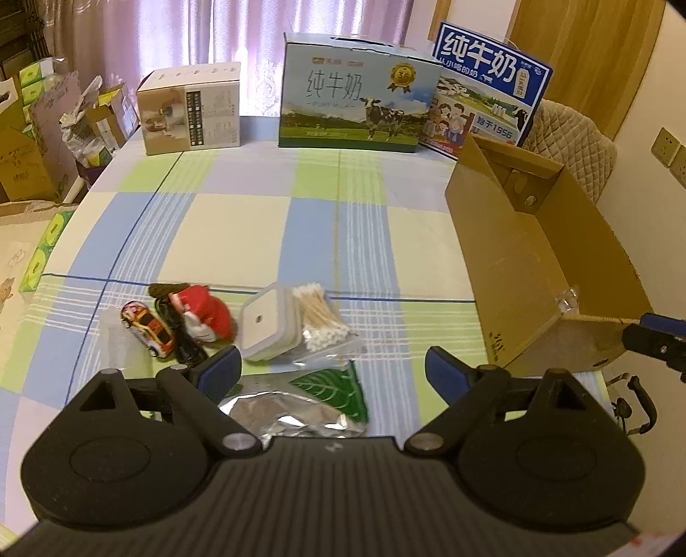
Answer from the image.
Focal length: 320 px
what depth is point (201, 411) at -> 6.9 cm
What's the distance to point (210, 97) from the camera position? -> 44.1 cm
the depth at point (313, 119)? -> 51.2 cm
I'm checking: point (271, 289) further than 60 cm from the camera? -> nope
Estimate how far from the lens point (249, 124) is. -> 59.3 cm
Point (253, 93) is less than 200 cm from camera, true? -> yep
